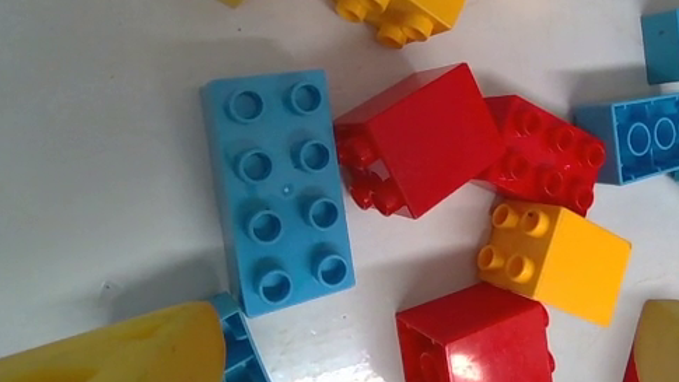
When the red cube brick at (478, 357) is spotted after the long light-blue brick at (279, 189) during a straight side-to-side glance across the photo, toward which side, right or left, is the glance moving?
right
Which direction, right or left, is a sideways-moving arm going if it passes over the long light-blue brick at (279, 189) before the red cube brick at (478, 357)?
right
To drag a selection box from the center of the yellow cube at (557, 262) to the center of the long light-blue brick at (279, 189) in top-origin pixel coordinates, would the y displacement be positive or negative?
negative
